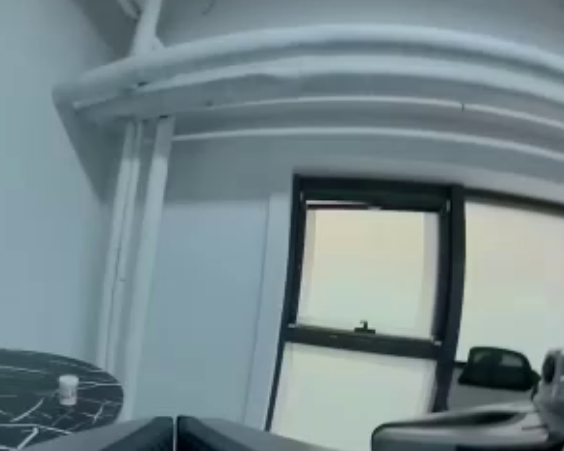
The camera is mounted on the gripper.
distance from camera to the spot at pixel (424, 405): 161 cm
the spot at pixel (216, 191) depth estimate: 163 cm
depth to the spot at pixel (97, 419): 56 cm
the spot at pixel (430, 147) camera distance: 165 cm
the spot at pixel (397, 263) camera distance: 186 cm
